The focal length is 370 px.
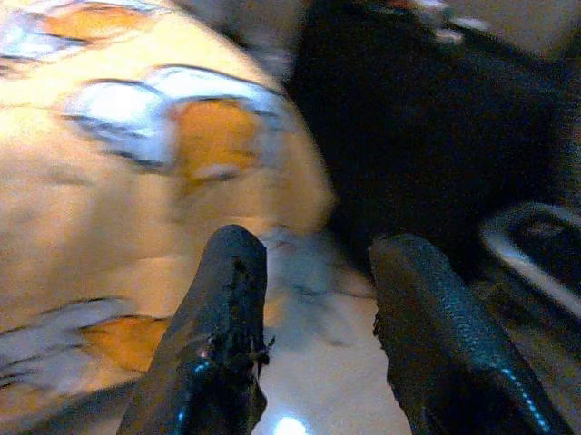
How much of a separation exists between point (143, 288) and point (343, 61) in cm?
69.6

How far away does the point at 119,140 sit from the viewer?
40.1 centimetres

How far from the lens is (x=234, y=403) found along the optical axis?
62mm

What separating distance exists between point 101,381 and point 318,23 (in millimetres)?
892

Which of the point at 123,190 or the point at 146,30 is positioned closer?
the point at 123,190

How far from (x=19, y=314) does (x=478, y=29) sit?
3.298 feet

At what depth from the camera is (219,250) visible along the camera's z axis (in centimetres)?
8.2

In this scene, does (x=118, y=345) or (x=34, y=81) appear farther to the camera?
(x=118, y=345)

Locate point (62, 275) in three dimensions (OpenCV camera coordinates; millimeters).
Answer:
(-255, 66, 412)

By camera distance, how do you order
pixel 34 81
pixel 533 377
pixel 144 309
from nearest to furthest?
1. pixel 533 377
2. pixel 34 81
3. pixel 144 309

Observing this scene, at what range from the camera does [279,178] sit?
0.542 meters

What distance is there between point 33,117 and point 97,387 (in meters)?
0.382

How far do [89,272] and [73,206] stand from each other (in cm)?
8.6

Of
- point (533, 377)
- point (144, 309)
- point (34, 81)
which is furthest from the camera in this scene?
point (144, 309)

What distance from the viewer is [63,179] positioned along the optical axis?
0.378m

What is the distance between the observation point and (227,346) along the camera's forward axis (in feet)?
0.199

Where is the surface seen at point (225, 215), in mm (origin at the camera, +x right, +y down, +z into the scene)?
(-90, -1, 517)

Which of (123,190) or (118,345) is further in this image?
(118,345)

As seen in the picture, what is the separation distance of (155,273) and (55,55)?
276 mm

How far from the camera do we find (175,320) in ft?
0.218

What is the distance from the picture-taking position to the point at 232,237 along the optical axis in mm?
88

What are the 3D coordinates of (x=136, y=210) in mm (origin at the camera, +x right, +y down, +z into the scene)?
(-176, -6, 422)

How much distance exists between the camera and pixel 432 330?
65mm
